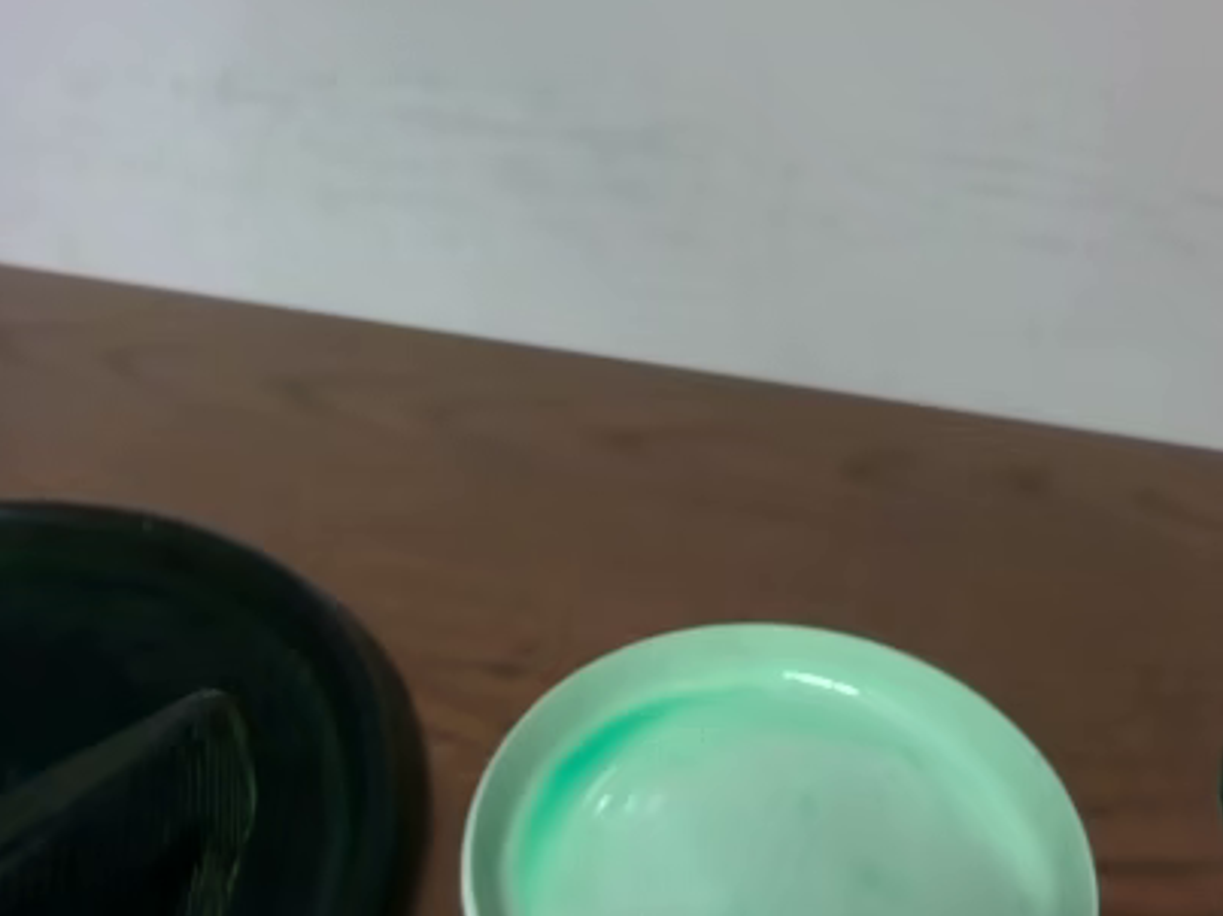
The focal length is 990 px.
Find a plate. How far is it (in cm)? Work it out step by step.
Position in the image: (763, 796)
Edge pixels: (477, 794), (1066, 794)
Apparent span = 1066 - 477 = 589 px
Real span ≈ 18.8 cm
Distance from the camera = focal length × real span / apparent span = 990 × 18.8 / 589 = 31.6 cm
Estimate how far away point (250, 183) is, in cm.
65.9
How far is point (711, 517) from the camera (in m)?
0.51
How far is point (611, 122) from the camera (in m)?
0.60
